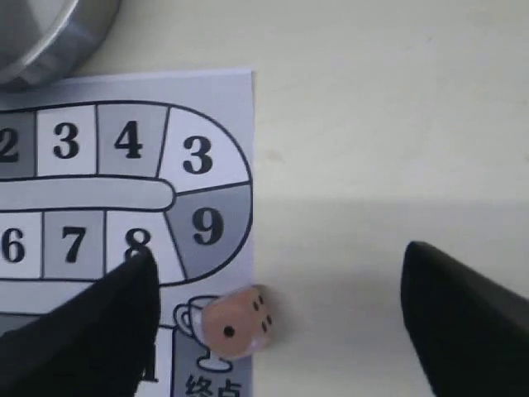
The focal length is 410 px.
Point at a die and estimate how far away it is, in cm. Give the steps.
Location: (237, 318)
Edge pixels: (204, 338), (270, 311)
Apparent span = sqrt((270 - 204)^2 + (338 - 311)^2) = 71 px
Physical span ≈ 3.8 cm
Depth = focal length * physical span / apparent span = 410 * 3.8 / 71 = 21.9 cm
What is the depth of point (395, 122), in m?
0.21
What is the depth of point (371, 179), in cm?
21.5
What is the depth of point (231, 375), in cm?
23.2
